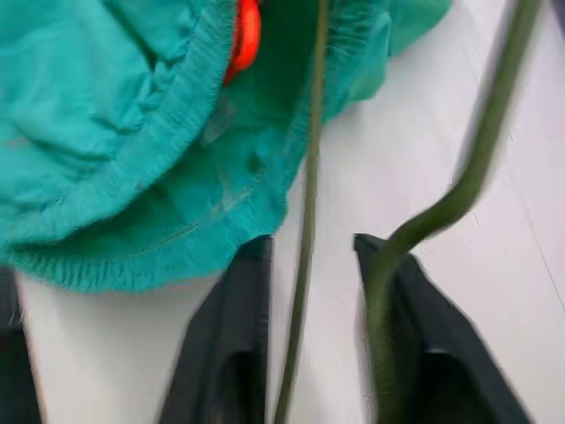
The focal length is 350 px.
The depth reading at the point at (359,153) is 9 inches.
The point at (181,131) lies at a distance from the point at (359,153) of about 6 inches.
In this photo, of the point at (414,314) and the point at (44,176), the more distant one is the point at (44,176).
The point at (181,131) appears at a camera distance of 4 inches.
